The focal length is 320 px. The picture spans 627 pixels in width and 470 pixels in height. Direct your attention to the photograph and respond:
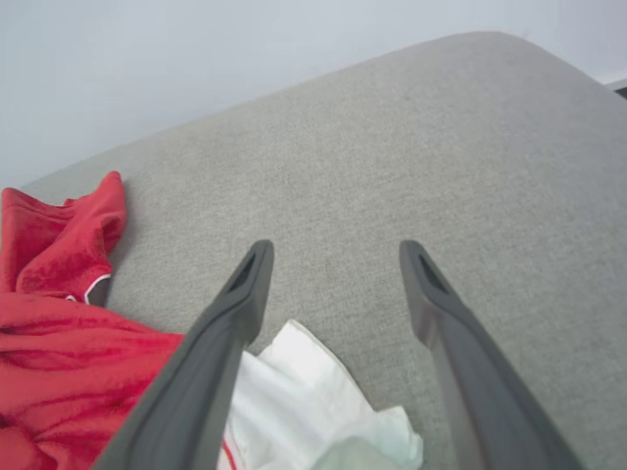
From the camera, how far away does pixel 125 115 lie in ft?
1.963

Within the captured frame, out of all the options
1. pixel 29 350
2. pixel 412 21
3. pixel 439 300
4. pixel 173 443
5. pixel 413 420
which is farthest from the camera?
pixel 412 21

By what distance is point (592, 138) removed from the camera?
8.46 inches

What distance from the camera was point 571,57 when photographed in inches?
22.90

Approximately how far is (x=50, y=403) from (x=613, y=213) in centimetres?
33.9

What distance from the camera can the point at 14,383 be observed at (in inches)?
7.21

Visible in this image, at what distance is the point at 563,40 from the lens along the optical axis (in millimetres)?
557

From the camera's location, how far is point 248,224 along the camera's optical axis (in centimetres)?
24.4

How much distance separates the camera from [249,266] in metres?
0.095

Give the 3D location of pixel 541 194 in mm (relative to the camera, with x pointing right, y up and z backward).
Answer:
(146, 26, -195)

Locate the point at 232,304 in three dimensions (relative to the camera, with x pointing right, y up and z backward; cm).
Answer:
(-2.0, -1.7, -8.1)

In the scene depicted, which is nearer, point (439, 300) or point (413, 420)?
point (439, 300)

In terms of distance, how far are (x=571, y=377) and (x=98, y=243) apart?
0.998 ft

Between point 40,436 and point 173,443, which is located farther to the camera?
point 40,436

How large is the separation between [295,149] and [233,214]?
84 millimetres

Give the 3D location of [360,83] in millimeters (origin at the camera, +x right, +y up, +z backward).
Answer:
(51, 165, -343)

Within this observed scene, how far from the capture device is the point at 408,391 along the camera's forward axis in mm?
151

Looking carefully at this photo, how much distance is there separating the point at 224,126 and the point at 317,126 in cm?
12.5

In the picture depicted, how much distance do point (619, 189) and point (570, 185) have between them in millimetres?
28

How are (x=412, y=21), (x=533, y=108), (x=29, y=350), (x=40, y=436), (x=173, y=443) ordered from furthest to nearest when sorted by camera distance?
(x=412, y=21) → (x=533, y=108) → (x=29, y=350) → (x=40, y=436) → (x=173, y=443)

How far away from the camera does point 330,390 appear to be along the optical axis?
0.156 m

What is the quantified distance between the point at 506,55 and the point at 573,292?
27.9cm

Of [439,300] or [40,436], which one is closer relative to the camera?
[439,300]
